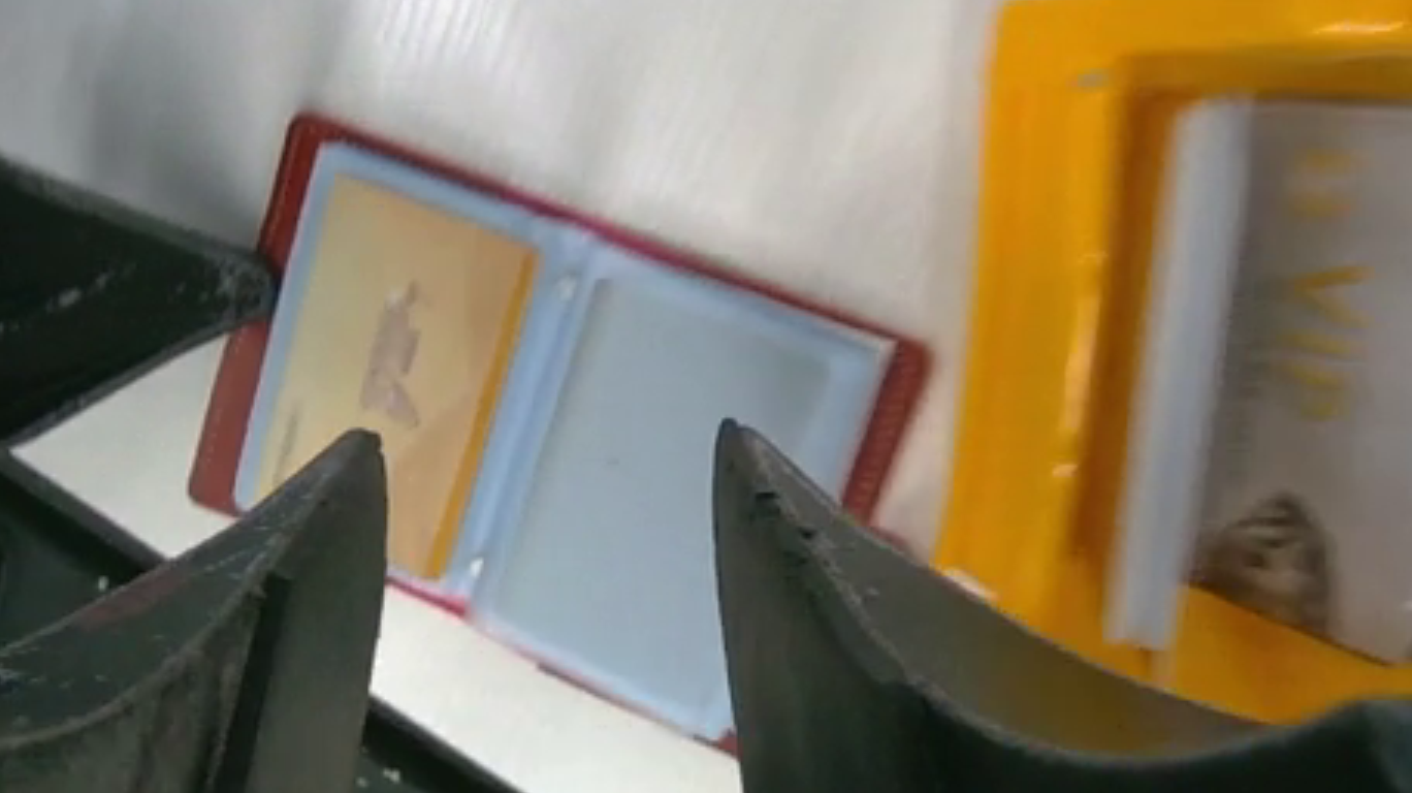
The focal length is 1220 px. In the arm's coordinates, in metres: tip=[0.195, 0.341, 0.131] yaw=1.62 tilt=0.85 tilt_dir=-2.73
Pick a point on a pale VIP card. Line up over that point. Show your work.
Pale VIP card: at (1376, 215)
Where the gripper would land: (764, 335)
Gap right in the picture ≈ 0.105 m
Gap up in the picture ≈ 0.029 m
Picture right, in the arm's axes = (cos(yaw), sin(yaw)) = (cos(1.62), sin(1.62)) = (-0.049, 0.999)
Picture up, in the arm's axes = (-sin(yaw), cos(yaw)) = (-0.999, -0.049)
Move = gap right * picture right + gap up * picture up = 0.105 * (-0.049, 0.999) + 0.029 * (-0.999, -0.049) = (-0.034, 0.103) m
Goal = tip + move = (0.195, 0.341) + (-0.034, 0.103) = (0.161, 0.444) m
Distance to move = sqrt((-0.034)^2 + 0.103^2) = 0.108 m
Lined up before moving (within 0.02 m)? 0.108 >= 0.02, so no
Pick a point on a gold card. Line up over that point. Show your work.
Gold card: at (413, 302)
Where the gripper would land: (764, 335)
Gap right in the picture ≈ -0.084 m
Gap up in the picture ≈ 0.003 m
Picture right, in the arm's axes = (cos(yaw), sin(yaw)) = (cos(1.62), sin(1.62)) = (-0.049, 0.999)
Picture up, in the arm's axes = (-sin(yaw), cos(yaw)) = (-0.999, -0.049)
Move = gap right * picture right + gap up * picture up = -0.084 * (-0.049, 0.999) + 0.003 * (-0.999, -0.049) = (0.001, -0.084) m
Goal = tip + move = (0.195, 0.341) + (0.001, -0.084) = (0.196, 0.257) m
Distance to move = sqrt(0.001^2 + (-0.084)^2) = 0.084 m
Lined up before moving (within 0.02 m)? 0.084 >= 0.02, so no
